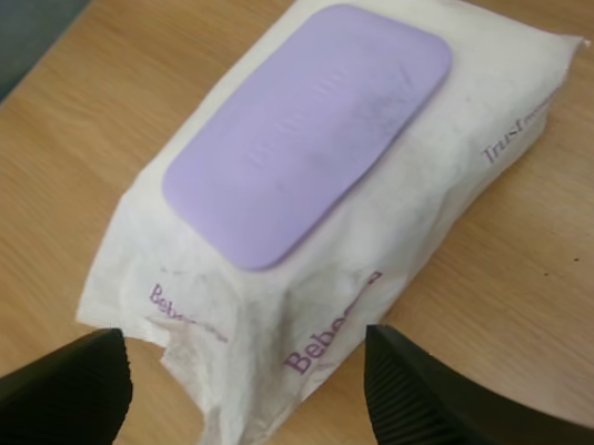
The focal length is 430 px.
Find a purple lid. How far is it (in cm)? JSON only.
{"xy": [303, 128], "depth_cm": 15.8}
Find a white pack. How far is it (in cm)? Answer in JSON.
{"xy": [254, 339], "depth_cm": 15.0}
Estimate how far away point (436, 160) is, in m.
0.150
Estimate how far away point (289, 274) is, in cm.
14.8
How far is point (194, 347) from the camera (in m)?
0.171
